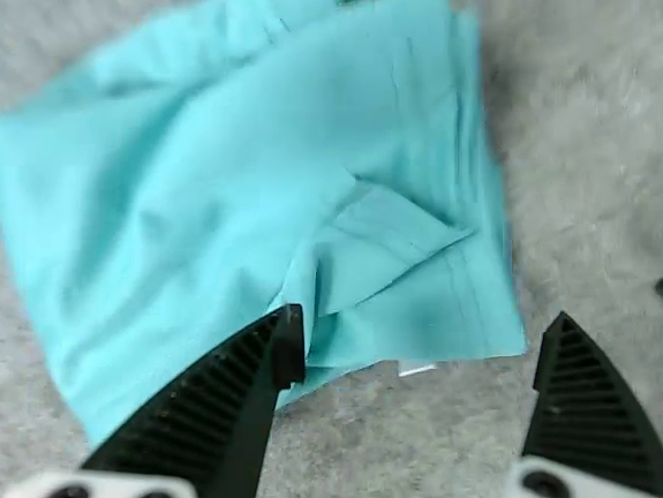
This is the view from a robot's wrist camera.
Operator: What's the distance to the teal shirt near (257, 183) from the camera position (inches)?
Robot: 8.1 inches.
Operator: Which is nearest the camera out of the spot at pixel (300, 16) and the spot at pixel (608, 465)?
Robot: The spot at pixel (608, 465).
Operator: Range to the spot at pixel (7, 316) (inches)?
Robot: 8.4 inches.
